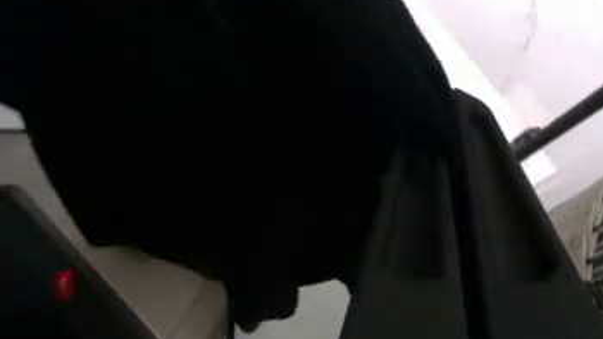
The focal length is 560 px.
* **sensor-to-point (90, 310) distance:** 653 mm
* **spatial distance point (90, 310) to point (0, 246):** 114 mm
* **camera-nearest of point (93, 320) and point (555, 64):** Point (93, 320)
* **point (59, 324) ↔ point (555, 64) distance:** 1140 mm
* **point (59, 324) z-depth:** 646 mm
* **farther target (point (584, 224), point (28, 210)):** Point (28, 210)
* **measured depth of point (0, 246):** 650 mm
